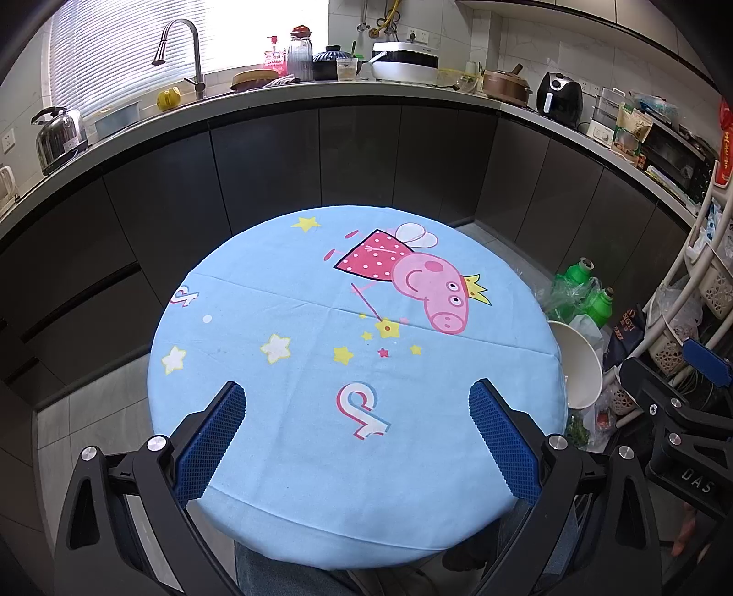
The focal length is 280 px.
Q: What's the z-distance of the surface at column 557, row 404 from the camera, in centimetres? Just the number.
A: 26.7
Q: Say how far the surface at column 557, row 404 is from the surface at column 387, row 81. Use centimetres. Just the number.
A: 133.7
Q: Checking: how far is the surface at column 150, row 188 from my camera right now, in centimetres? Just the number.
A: 57.5
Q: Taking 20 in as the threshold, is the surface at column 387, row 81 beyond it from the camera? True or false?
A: true
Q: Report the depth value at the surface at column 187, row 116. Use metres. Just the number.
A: 0.504
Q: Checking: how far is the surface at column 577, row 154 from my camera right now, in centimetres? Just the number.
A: 84.4
